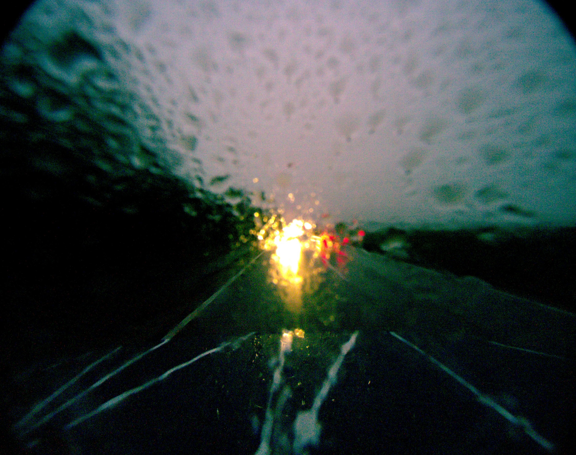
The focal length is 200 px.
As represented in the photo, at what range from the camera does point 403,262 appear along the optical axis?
1066cm

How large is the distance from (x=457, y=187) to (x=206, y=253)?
16128 mm

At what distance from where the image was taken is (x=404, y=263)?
10.6 m

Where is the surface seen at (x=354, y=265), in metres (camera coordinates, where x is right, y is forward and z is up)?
(2.93, 9.07, -1.59)

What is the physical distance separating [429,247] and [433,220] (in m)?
27.9

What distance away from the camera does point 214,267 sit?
33.0ft

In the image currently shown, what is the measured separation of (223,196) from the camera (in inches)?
1226

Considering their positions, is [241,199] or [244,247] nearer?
[244,247]

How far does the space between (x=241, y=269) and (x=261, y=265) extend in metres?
0.91

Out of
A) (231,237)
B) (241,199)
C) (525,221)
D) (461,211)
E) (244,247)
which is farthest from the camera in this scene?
(241,199)

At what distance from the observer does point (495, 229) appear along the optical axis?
160cm

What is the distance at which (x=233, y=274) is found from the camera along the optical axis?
7.95 m

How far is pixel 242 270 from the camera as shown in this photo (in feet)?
27.3

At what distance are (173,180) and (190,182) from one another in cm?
269

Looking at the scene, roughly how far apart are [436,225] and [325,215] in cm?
126

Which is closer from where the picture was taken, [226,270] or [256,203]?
[226,270]

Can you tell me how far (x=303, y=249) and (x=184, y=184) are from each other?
9016 millimetres

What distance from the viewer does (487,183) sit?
177cm

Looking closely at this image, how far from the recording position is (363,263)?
31.8 ft

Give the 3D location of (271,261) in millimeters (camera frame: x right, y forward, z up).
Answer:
(-888, 10111, -1593)

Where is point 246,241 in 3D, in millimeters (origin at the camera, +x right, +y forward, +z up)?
(-6396, 30249, -1689)

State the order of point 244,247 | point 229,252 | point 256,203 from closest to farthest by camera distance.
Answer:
point 229,252 → point 244,247 → point 256,203

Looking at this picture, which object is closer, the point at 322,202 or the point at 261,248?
the point at 322,202
